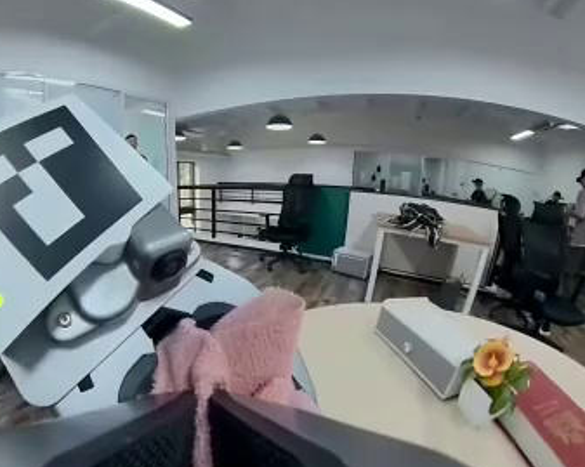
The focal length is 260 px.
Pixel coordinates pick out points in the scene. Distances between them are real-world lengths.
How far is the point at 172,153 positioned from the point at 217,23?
2129 mm

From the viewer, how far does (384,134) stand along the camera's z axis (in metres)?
4.644

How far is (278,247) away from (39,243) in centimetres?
369.3

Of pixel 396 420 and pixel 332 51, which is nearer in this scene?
pixel 396 420

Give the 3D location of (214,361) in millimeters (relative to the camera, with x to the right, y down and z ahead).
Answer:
(-33, 58, 105)

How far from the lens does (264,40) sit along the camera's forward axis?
3.293 metres

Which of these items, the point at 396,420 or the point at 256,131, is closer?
the point at 396,420

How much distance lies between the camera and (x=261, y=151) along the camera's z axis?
17.286 feet

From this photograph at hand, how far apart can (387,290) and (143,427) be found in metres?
3.027

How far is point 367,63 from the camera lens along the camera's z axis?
9.951ft

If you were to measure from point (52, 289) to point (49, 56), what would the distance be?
3897mm

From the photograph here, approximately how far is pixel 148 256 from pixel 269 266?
3.303 m

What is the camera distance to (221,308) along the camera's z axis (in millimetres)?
128

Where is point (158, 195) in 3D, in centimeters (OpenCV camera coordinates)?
(-5.5, -1.7, 10.0)

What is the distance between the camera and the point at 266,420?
0.074 metres

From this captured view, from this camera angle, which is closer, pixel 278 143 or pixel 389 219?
pixel 389 219

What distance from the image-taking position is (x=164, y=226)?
0.312ft

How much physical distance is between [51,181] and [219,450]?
0.120 meters

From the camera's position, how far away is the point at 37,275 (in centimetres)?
5.1

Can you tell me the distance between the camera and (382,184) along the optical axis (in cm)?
484.2

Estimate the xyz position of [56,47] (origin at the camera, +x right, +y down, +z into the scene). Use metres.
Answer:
(-2.579, -2.411, 1.987)

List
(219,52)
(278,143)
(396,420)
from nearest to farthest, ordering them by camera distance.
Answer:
(396,420) → (219,52) → (278,143)

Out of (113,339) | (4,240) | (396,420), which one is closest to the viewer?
(4,240)
